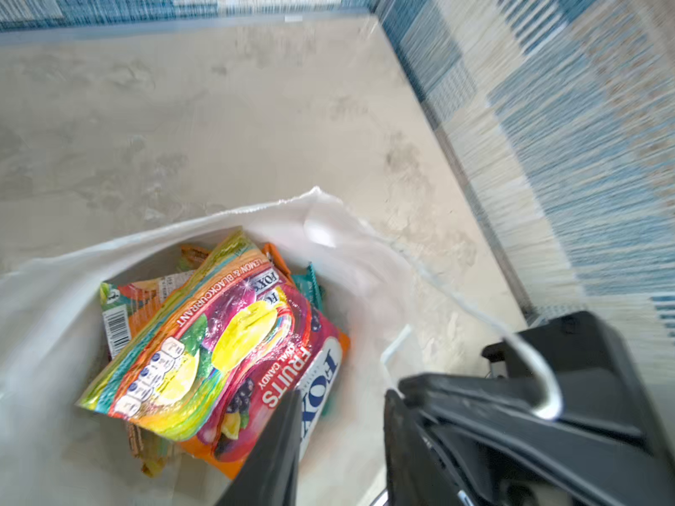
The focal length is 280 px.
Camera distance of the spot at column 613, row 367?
About 0.108 meters.
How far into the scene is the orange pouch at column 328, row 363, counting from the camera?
Approximately 0.226 meters.
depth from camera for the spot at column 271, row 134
The camera is 0.450 meters from the spot at column 271, row 134.
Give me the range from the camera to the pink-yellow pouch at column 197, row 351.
It's roughly 0.182 meters from the lens.
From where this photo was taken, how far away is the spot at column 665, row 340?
Somewhere near 0.456 meters.
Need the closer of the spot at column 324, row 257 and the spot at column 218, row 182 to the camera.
I'd say the spot at column 324, row 257.
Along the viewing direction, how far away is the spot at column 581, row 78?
Looks like 0.406 meters.
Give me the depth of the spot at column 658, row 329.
Maybe 0.455 meters.
